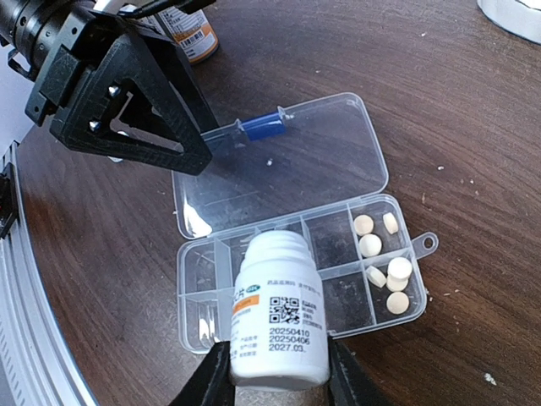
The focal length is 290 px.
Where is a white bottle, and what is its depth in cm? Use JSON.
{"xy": [279, 331], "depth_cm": 7.6}
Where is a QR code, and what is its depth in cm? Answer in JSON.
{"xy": [284, 308], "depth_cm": 8.2}
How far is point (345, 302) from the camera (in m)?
0.138
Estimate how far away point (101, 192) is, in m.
0.242
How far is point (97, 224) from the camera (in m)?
0.224
